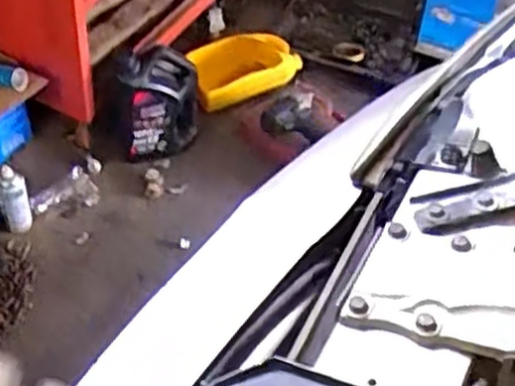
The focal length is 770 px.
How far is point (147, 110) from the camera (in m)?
1.83
